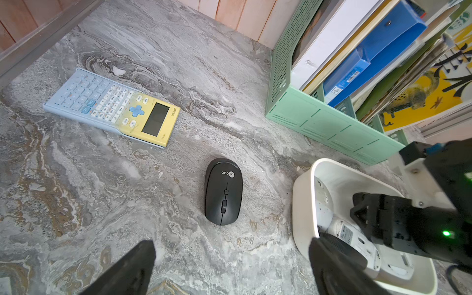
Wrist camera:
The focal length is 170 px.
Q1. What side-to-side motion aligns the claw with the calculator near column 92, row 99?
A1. Left: 202 mm.

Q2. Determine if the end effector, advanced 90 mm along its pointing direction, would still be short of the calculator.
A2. Yes.

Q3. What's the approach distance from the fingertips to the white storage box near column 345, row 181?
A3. Approximately 204 mm.

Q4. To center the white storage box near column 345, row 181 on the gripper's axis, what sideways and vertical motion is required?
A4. Right: 225 mm / down: 111 mm.

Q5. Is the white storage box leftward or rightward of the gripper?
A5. Right.

